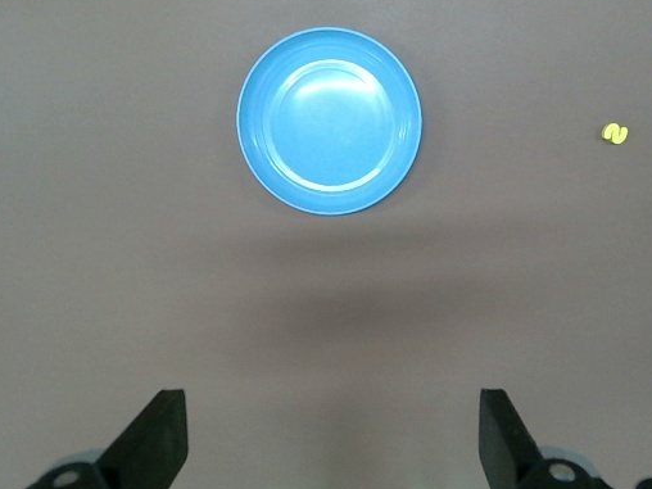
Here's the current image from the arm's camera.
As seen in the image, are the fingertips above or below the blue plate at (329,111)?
below

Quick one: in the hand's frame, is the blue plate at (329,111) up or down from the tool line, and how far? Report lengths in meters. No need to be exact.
up by 0.14 meters

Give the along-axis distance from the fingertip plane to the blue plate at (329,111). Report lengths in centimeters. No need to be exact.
39 centimeters

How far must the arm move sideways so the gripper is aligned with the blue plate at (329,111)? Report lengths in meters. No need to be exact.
left by 0.03 meters

